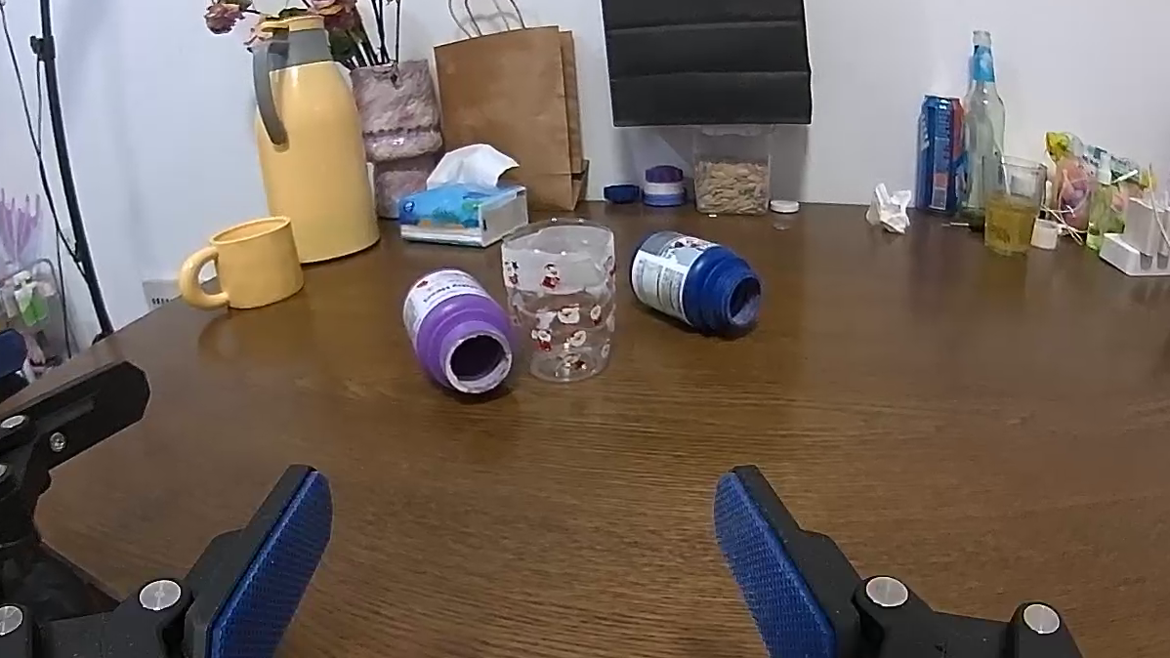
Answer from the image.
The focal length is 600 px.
Question: Trimming a strip off just one side edge, which side, right or left, would you crop to cut out the purple-capped bottle at 459,331 but keep the yellow mug?
Answer: right

Question: Turn the image a quarter turn counterclockwise. Which of the yellow jug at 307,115 or the purple-capped bottle at 459,331 would then be further left?
Answer: the yellow jug

Question: If the picture were rotated 270 degrees clockwise, would the yellow mug appear above or below the purple-capped bottle at 459,331?
Answer: below

Question: Does the yellow jug fall inside the left half of the frame?
Answer: yes

Question: If you scatter-plot the objects' pixel coordinates on matplotlib's default y-up axes without inverting them, which of the yellow mug or the yellow jug is plotted lower?
Answer: the yellow jug

Question: A tight bounding box around the cup must grow to also include the yellow jug. Which side edge has to be pushed outward, the right or left one?
Answer: left

